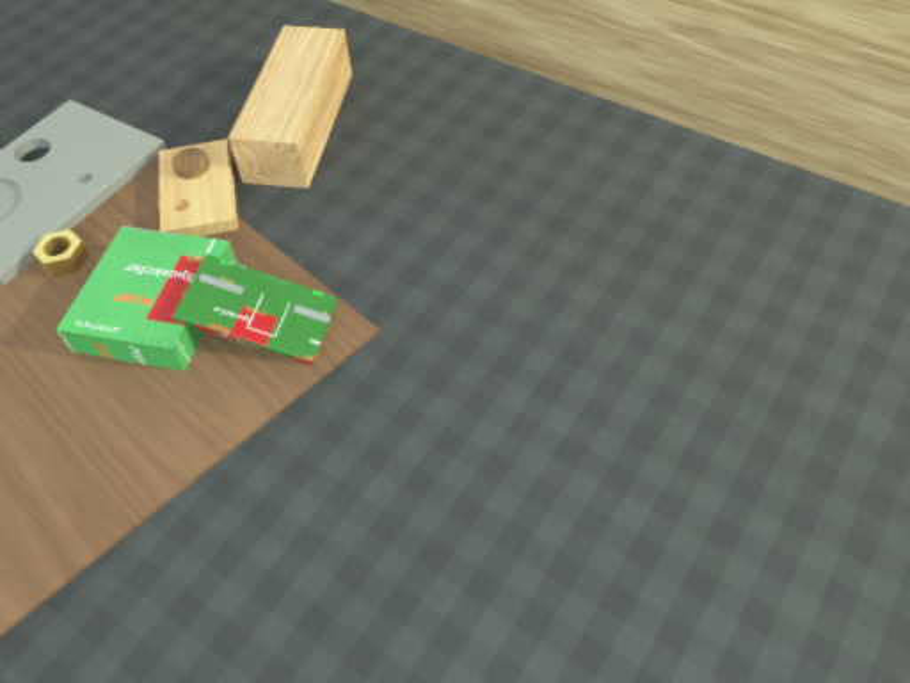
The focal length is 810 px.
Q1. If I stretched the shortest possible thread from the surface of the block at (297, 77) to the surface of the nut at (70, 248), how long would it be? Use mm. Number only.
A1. 110

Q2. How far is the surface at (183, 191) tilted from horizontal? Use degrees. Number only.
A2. 1

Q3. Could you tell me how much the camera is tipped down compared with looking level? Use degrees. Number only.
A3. 54

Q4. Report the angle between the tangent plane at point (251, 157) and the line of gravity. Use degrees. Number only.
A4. 0

